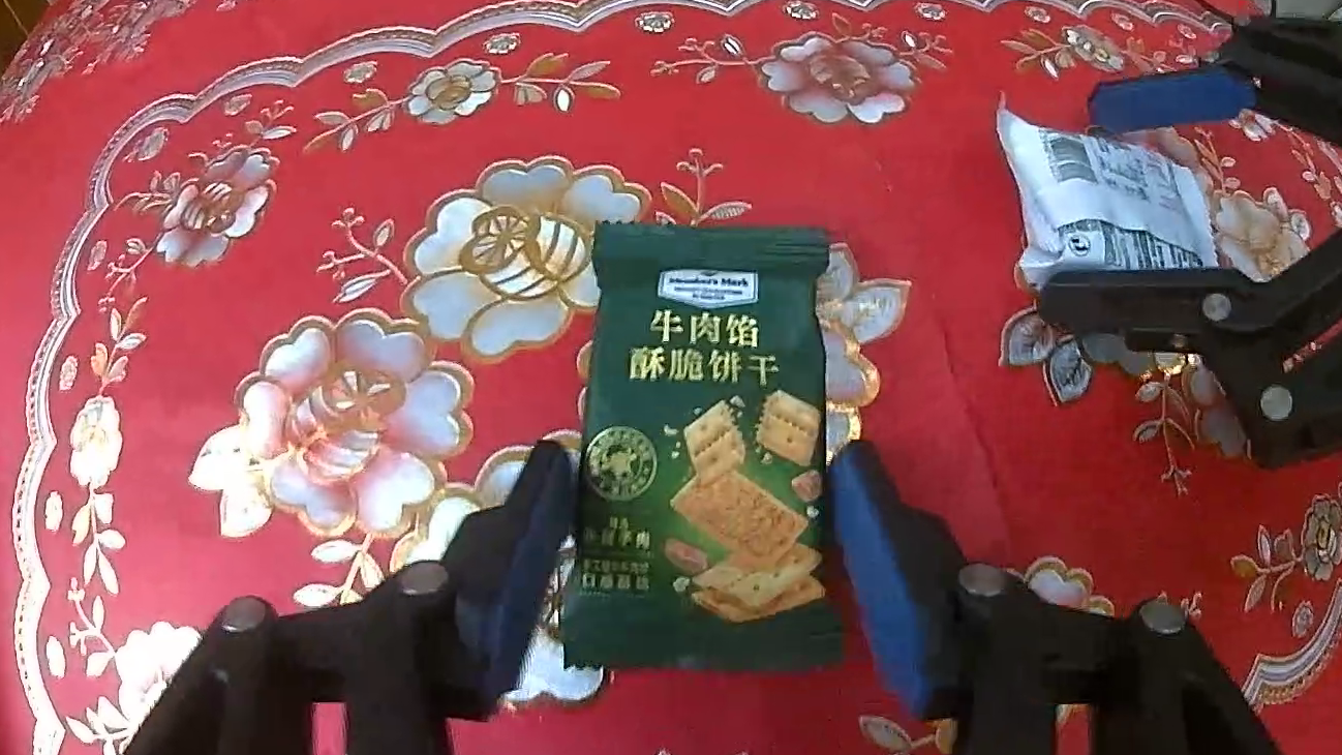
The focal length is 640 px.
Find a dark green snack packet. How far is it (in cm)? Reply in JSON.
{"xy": [700, 538], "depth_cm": 11.3}
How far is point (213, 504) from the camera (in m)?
0.114
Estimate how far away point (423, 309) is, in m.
0.142
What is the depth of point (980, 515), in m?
0.123
